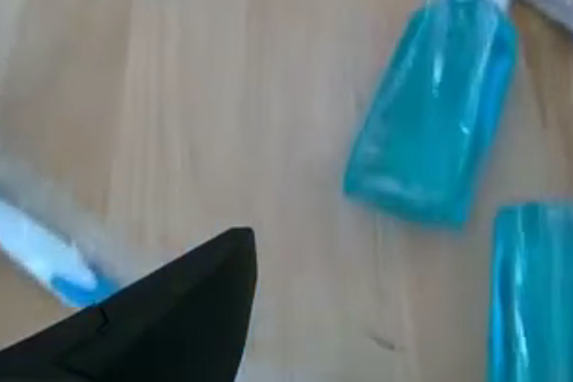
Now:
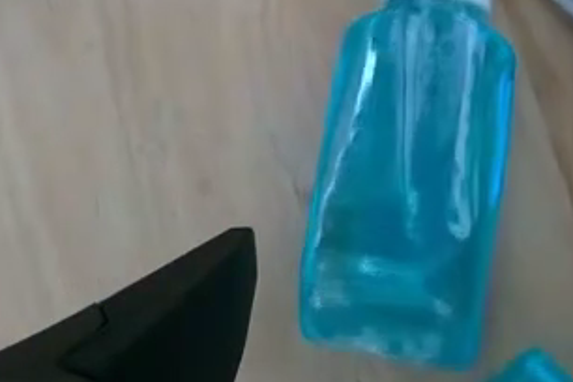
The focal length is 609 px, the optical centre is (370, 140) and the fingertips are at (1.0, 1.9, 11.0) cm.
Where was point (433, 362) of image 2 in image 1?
[434, 222]
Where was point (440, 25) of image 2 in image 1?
[470, 11]
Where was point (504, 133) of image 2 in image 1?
[503, 81]
